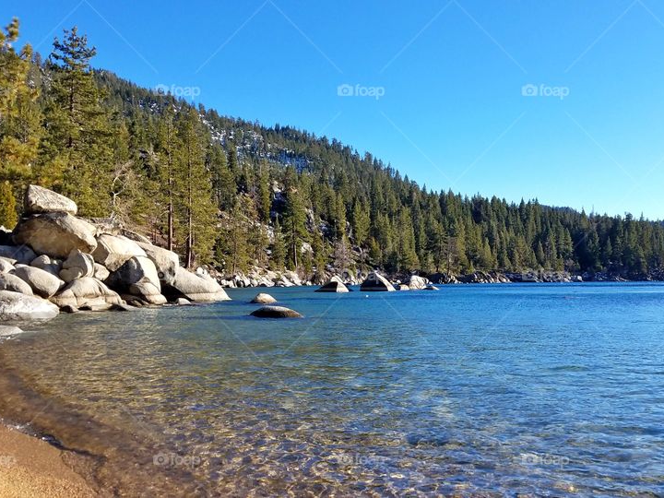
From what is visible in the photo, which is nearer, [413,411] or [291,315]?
[413,411]

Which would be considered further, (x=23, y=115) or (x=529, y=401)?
(x=23, y=115)

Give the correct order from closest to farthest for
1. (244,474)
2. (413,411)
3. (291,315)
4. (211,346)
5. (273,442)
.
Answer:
1. (244,474)
2. (273,442)
3. (413,411)
4. (211,346)
5. (291,315)

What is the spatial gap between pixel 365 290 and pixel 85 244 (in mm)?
42985

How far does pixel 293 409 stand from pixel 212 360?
5307mm

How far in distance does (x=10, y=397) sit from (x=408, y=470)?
7.40 meters

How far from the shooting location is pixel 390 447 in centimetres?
682

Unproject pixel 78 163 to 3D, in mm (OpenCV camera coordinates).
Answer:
(-20016, -6753, 39685)

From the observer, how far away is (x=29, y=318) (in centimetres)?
2097

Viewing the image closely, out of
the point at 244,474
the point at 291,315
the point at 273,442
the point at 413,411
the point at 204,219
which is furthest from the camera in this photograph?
the point at 204,219

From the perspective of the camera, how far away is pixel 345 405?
8934mm

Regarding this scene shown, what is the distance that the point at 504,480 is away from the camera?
5690mm

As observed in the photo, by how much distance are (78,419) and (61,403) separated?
1129 mm

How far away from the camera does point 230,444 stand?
6952 millimetres

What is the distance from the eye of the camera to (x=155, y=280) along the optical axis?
33.2 metres

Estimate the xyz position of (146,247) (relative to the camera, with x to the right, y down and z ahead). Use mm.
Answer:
(-13132, -98, 35371)

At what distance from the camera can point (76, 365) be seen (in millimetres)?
12049

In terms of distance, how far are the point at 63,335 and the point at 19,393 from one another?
8348mm

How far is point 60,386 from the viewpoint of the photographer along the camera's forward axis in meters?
9.95

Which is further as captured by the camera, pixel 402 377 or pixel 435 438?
pixel 402 377

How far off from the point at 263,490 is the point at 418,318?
22816 millimetres

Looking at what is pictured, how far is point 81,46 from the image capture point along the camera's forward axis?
136 feet

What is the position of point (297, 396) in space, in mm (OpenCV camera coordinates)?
(-664, 2841, 9588)
